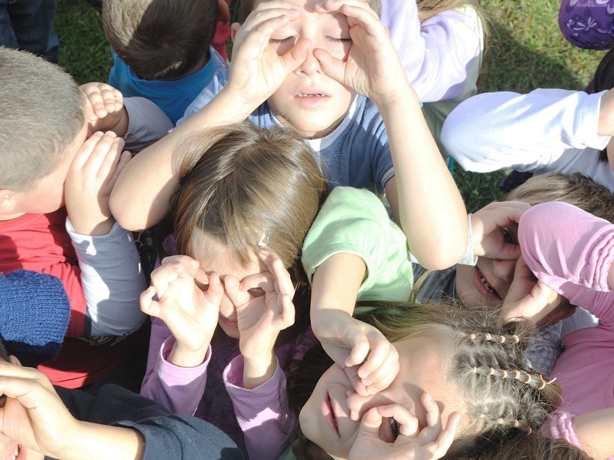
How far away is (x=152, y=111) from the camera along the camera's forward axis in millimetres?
2989

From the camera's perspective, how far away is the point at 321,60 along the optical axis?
2.47m

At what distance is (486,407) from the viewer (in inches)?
81.4

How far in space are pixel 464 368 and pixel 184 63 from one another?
1600 mm

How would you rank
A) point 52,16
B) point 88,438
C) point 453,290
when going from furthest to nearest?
point 52,16 > point 453,290 > point 88,438

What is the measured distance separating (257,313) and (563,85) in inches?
105

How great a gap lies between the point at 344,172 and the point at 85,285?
1.01 metres

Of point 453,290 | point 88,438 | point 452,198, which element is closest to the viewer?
point 88,438

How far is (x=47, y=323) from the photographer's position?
2367 millimetres

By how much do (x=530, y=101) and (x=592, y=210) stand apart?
0.40 metres

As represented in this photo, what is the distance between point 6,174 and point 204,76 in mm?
1042

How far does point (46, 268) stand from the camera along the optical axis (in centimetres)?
269

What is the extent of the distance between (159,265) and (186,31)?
36.0 inches

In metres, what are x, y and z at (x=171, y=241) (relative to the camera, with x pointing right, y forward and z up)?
(-0.46, 2.62, -0.04)

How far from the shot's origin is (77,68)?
13.7ft

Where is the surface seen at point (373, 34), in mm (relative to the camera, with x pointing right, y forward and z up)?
(187, 2299, 565)

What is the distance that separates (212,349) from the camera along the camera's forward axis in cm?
269

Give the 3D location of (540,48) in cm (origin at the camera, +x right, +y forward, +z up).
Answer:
(121, 426, 95)

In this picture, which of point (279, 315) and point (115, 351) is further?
point (115, 351)

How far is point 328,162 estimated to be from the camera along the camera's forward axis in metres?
2.80

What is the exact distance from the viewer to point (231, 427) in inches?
107

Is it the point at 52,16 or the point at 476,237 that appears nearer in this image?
the point at 476,237
